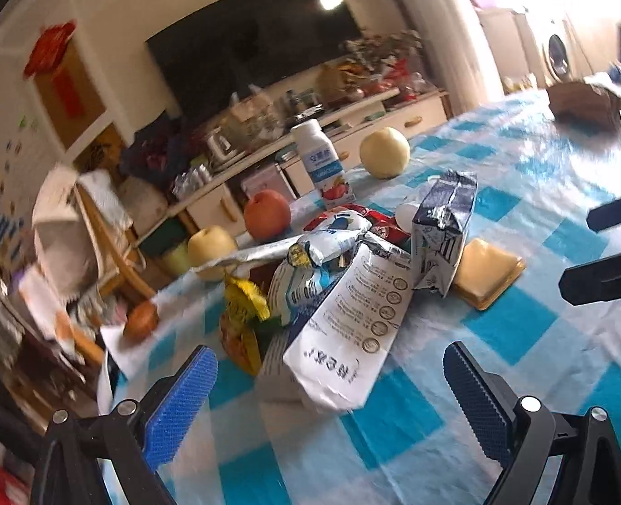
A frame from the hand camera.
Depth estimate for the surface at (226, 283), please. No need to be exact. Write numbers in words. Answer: twenty-six centimetres
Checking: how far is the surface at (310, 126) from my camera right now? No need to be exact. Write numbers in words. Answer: thirty-six centimetres
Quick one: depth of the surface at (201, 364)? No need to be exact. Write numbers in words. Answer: ten centimetres
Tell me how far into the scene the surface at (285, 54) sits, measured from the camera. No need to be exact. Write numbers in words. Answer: one hundred thirty-eight centimetres
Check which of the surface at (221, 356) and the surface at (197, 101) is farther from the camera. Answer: the surface at (197, 101)
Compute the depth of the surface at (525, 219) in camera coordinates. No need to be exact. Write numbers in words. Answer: twenty-two centimetres
